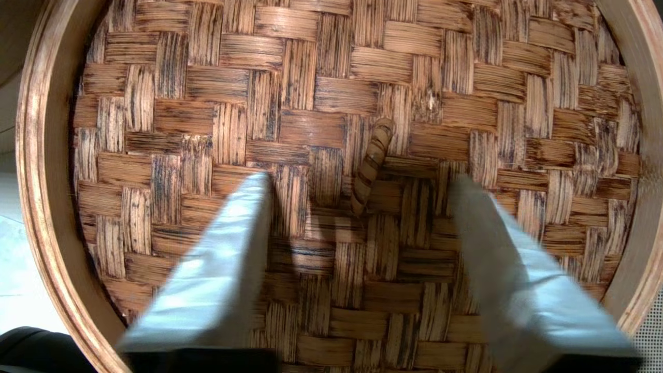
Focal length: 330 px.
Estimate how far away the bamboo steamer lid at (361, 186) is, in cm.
14.6
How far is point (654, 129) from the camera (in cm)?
14.4
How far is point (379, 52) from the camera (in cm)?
13.5
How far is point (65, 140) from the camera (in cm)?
13.8
